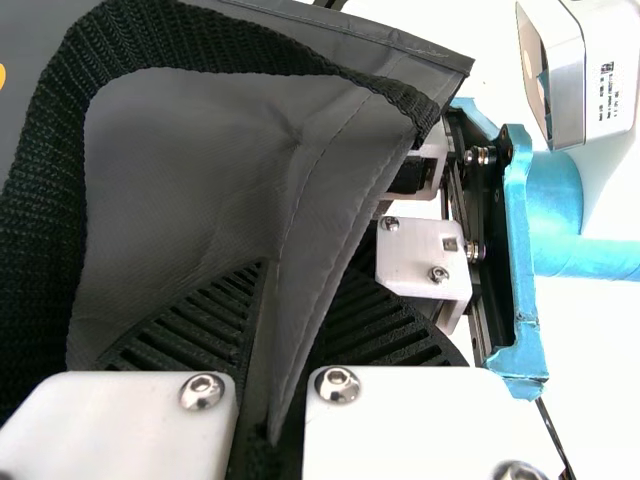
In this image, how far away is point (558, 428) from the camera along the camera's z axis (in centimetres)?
50.9

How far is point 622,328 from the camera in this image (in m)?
0.672

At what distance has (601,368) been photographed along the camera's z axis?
23.82 inches

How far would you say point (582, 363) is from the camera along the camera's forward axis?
582mm

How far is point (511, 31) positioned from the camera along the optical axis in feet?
1.902

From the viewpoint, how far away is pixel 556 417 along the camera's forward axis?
0.514 m

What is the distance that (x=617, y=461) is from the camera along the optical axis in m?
0.554

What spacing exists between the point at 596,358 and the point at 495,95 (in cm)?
47.1

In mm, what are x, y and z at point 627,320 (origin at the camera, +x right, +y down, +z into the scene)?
(527, 149, 662)

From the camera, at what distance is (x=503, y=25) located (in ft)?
1.824

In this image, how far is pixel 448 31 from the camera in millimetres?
525

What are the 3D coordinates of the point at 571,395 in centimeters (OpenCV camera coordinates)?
(35.5, 22.8, 54.5)

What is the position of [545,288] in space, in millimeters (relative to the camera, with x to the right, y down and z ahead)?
(344, 83, 590)
